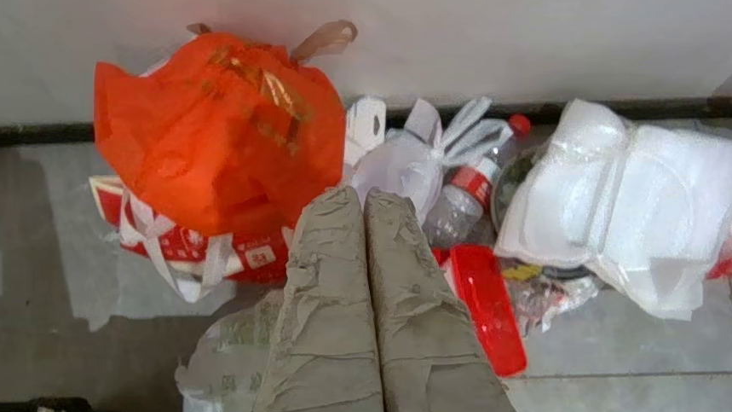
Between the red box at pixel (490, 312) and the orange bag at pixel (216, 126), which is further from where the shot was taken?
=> The red box.
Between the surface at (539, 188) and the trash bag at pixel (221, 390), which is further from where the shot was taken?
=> The surface at (539, 188).
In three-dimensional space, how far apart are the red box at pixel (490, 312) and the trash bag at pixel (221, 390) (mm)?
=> 337 millimetres.
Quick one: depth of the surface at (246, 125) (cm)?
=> 50.3 centimetres.
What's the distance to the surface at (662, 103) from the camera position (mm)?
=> 818 millimetres.
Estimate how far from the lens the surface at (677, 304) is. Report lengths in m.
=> 0.629 metres.
